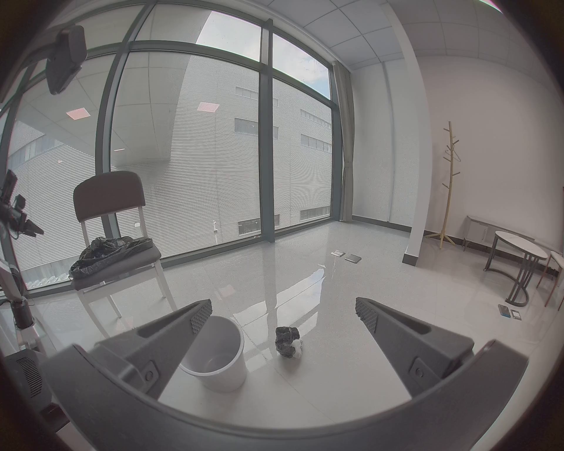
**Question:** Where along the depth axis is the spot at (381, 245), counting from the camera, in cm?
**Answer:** The range from the camera to the spot at (381, 245) is 155.8 cm.

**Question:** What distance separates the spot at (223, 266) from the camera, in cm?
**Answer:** The distance from the camera to the spot at (223, 266) is 123.4 cm.

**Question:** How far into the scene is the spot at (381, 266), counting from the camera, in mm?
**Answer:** The spot at (381, 266) has a depth from the camera of 1150 mm.

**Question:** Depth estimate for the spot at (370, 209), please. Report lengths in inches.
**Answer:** Relative to the camera, the spot at (370, 209) sits at a depth of 93.9 in.

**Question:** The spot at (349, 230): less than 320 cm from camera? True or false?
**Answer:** true

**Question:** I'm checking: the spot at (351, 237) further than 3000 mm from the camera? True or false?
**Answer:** false

